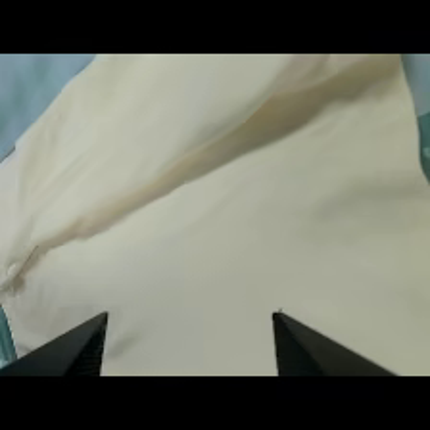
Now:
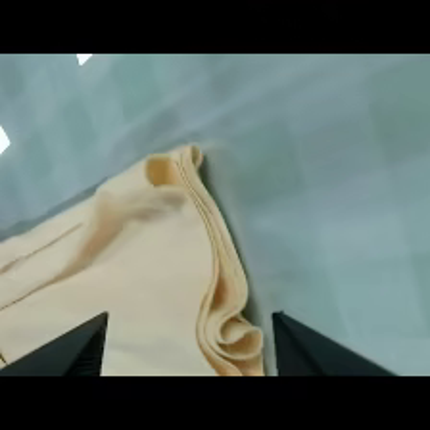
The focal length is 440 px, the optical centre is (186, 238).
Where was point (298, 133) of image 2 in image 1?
out of view
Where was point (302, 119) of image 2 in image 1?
out of view
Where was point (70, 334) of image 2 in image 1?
on the gripper
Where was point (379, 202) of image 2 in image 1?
out of view
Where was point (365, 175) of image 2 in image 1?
out of view
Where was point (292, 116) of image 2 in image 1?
out of view
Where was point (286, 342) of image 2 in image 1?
on the gripper
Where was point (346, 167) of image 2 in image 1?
out of view
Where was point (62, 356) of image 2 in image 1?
on the gripper
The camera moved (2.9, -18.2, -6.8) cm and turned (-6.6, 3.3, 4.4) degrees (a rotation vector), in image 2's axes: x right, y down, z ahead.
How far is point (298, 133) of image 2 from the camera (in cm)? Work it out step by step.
In image 1: out of view, so can't triangulate
Depth ≈ 22.6 cm
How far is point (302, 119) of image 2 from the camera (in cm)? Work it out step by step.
In image 1: out of view, so can't triangulate
Depth ≈ 22.3 cm
